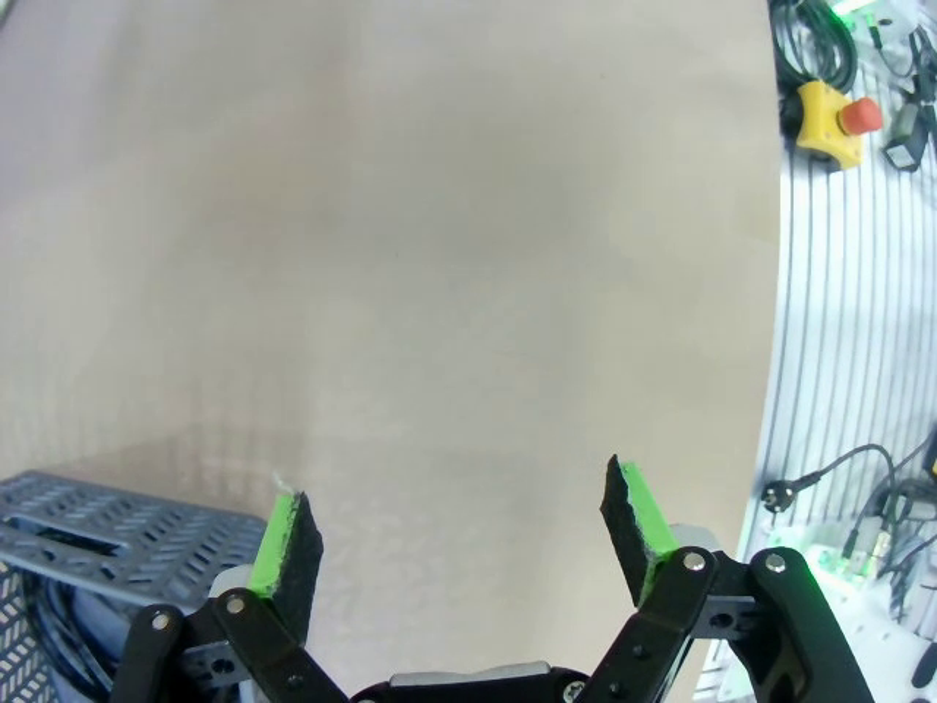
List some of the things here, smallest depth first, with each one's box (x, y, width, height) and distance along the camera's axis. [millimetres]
1. gray plastic basket: [0, 472, 265, 231]; 204 mm
2. coiled black cable: [19, 571, 98, 132]; 241 mm
3. coiled black cable: [769, 0, 89, 95]; 460 mm
4. black power plug: [761, 480, 37, 34]; 469 mm

